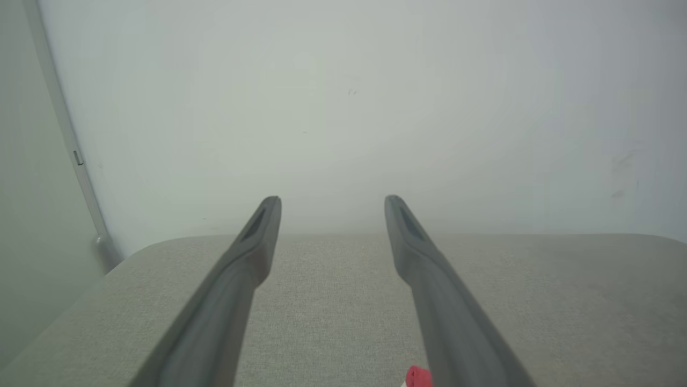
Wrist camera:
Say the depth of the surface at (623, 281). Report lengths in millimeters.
~362 mm
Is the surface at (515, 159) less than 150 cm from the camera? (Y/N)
Y
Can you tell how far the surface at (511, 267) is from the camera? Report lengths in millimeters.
~396 mm
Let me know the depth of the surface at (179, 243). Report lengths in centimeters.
~47.6 cm
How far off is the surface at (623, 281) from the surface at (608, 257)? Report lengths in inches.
~2.8 in
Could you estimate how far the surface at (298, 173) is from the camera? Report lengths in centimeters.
~64.4 cm
